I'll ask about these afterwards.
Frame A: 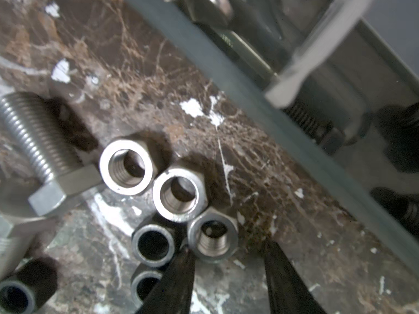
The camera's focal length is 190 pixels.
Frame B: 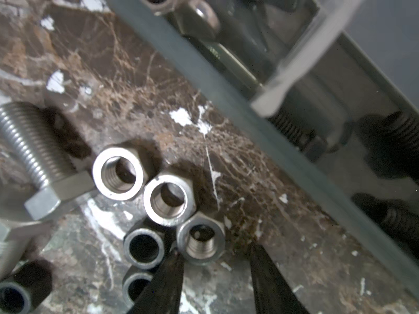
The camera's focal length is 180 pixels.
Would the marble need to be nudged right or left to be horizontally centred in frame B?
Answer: right
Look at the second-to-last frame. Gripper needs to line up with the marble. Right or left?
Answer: left
